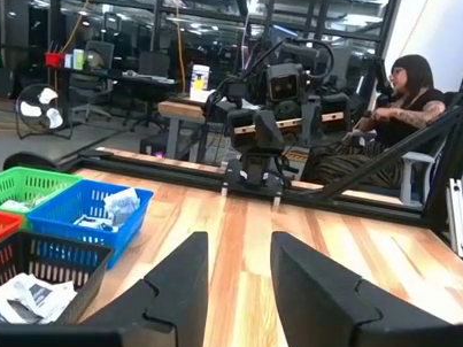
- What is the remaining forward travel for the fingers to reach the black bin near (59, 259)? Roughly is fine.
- 24 centimetres
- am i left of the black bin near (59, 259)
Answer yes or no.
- No
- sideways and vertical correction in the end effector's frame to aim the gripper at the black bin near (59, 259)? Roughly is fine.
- Left 17 centimetres / down 15 centimetres
